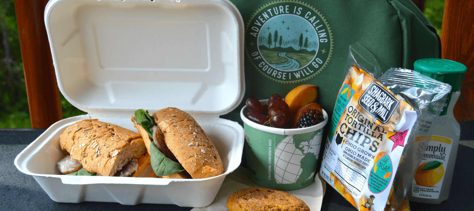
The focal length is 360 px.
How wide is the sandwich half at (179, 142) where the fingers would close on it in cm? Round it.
About 8 centimetres across.
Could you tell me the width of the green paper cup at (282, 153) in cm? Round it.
Probably around 9 centimetres.
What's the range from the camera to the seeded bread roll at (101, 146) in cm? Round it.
About 43 centimetres from the camera.
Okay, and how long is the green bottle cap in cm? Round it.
5 centimetres.
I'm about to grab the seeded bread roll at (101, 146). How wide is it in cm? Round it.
Just about 6 centimetres.
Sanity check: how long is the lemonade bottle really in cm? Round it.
My estimate is 15 centimetres.
